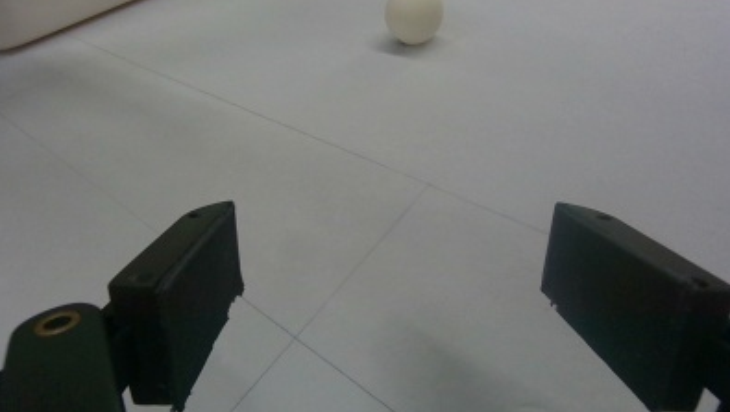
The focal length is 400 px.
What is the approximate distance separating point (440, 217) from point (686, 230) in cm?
9.7

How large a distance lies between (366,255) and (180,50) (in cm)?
25.8

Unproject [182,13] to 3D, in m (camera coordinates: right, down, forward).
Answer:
(-0.173, -0.181, 0.372)

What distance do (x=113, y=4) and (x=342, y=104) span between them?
0.301 meters

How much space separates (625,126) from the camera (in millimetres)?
210

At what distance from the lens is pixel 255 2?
37.6cm

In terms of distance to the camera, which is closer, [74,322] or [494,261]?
[74,322]

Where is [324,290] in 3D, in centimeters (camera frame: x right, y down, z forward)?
(-1.6, 3.3, 15.6)

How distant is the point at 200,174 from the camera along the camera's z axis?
8.25 inches

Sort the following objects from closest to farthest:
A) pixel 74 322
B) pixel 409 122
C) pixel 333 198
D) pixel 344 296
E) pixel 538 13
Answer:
pixel 74 322, pixel 344 296, pixel 333 198, pixel 409 122, pixel 538 13

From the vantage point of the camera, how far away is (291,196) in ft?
0.632

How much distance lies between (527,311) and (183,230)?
11.8 centimetres

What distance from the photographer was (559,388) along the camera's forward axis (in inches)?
4.95

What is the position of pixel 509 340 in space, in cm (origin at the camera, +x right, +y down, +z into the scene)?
(4.9, 4.6, 13.7)

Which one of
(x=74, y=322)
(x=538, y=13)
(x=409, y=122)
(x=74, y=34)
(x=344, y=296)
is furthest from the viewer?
(x=74, y=34)

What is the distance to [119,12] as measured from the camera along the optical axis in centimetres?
39.0

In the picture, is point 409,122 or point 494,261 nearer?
point 494,261

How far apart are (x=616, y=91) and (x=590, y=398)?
0.598ft

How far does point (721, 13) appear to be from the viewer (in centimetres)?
28.8

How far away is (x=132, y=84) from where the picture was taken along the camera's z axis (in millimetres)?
285

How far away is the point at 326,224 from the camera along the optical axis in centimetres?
17.9

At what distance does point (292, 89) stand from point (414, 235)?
0.143 meters
